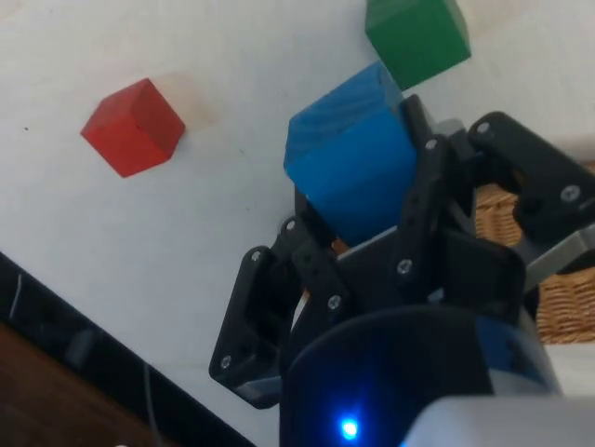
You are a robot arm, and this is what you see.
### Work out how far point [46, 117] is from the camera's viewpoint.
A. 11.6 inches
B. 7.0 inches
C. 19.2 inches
C.

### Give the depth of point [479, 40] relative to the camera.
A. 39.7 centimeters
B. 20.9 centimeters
A.

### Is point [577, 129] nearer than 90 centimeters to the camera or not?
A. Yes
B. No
A.

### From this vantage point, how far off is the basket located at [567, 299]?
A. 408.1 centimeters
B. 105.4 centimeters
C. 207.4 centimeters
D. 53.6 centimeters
D.

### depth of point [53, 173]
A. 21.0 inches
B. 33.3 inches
A.

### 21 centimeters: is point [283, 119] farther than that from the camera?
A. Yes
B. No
A.

